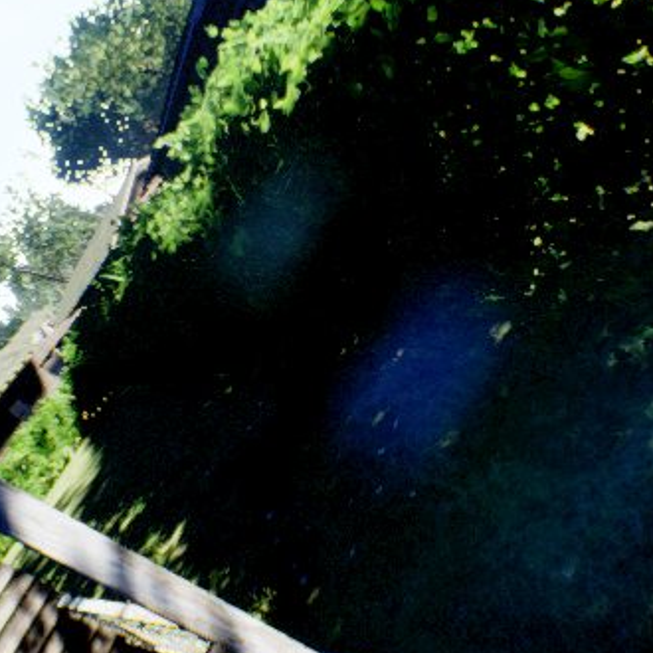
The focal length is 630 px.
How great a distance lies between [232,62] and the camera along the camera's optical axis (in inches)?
130

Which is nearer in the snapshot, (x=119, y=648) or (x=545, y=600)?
(x=545, y=600)

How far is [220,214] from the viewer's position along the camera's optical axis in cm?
482

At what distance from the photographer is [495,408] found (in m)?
4.74

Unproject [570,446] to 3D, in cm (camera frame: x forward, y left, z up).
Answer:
(395, -152, -73)

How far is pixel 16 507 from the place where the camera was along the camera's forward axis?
3234mm

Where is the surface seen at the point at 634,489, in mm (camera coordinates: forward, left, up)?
(3390, -1641, -859)

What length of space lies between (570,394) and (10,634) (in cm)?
663

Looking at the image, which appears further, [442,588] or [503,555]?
[442,588]

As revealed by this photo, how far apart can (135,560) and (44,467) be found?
26546 mm

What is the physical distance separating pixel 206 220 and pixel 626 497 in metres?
3.39

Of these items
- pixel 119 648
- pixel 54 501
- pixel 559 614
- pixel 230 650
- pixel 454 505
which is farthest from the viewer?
pixel 54 501

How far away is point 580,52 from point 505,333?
341 cm

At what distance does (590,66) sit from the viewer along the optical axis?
7.15 feet

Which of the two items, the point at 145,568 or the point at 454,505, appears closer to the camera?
the point at 145,568

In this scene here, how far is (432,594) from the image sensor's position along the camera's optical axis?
422 centimetres

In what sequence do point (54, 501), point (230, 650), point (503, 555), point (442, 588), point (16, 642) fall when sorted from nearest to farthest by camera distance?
point (230, 650), point (503, 555), point (442, 588), point (16, 642), point (54, 501)

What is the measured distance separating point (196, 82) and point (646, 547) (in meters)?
16.1

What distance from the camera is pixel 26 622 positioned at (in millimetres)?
7394

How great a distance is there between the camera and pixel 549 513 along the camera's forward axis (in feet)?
12.4

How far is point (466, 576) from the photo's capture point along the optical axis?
160 inches

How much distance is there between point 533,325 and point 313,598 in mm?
3166

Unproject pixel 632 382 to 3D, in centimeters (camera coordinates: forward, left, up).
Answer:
(382, -186, -33)
